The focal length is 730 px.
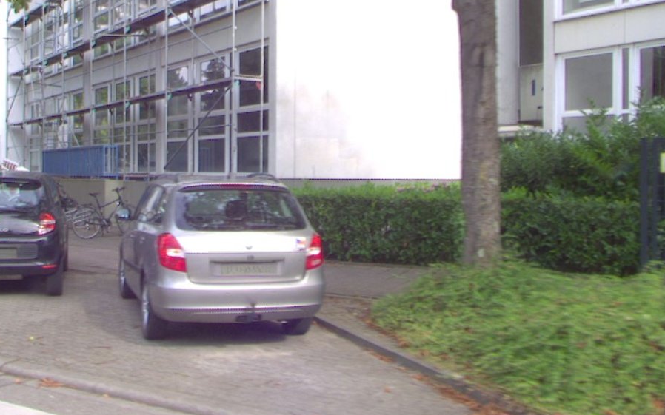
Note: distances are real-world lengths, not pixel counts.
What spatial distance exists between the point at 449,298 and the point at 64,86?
19559 mm

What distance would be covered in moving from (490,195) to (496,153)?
1.28ft

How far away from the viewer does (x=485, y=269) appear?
281 inches

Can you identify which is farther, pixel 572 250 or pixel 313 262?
pixel 572 250

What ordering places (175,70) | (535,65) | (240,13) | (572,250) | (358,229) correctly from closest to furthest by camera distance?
(572,250), (358,229), (240,13), (175,70), (535,65)

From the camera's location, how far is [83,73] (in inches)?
955

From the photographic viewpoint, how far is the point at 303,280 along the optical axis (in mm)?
6426

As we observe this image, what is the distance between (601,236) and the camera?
35.1ft

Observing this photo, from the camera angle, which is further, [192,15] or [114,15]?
[114,15]

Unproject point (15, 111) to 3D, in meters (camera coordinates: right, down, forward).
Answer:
(-13.41, -3.88, 29.01)

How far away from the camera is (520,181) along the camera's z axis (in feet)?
39.2

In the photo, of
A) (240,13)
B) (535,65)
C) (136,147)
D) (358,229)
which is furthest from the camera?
(535,65)

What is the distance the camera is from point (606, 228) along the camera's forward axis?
35.3 ft

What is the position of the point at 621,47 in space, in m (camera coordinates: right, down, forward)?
(6.34, -3.46, 17.27)

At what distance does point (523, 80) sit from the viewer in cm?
2005

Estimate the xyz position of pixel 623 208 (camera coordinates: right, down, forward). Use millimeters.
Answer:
(3931, -14, 10740)

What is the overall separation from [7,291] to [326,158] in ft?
27.8

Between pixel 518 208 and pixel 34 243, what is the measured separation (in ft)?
22.8

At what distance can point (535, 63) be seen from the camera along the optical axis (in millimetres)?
22718

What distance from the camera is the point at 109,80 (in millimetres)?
22394

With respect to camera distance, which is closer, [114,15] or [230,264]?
[230,264]

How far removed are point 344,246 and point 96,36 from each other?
49.3 ft

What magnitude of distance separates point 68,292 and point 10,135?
22.6 meters
